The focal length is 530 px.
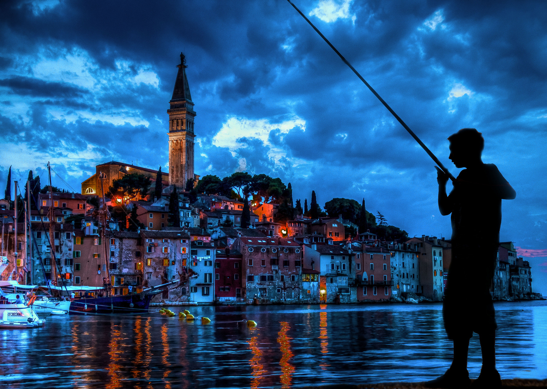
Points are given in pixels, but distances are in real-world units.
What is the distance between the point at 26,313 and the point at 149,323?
7671mm

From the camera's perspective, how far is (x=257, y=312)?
173 feet

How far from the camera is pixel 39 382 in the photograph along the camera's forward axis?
9703 millimetres

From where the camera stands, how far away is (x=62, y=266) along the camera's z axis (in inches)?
2687

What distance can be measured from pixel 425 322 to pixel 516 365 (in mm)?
25208

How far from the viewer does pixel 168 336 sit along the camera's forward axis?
76.6ft

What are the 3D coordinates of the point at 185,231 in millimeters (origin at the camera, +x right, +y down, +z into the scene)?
(-12697, 5375, 76062)

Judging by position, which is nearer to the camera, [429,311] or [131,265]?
[429,311]

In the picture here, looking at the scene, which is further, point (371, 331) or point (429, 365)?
point (371, 331)

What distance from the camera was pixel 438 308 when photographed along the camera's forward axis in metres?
64.7

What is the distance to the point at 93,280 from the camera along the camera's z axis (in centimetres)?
6950

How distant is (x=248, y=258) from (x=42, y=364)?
62.9m

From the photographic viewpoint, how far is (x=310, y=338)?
21.4 metres

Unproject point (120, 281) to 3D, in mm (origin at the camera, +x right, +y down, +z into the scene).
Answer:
(-20457, 11666, 70750)

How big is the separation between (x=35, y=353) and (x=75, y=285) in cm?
5591

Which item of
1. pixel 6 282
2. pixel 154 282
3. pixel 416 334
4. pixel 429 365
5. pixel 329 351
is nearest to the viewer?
pixel 429 365

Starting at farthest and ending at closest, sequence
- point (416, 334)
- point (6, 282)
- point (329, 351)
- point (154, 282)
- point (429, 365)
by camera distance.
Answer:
point (154, 282) > point (6, 282) > point (416, 334) > point (329, 351) > point (429, 365)

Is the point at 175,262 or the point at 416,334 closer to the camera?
the point at 416,334

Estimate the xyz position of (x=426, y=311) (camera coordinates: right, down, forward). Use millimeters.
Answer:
(16267, 12435, 56125)

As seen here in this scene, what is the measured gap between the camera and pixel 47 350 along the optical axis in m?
17.5

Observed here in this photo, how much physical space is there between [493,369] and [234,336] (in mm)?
18952

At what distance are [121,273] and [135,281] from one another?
2.33m

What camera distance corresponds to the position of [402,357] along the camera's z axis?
1305 cm
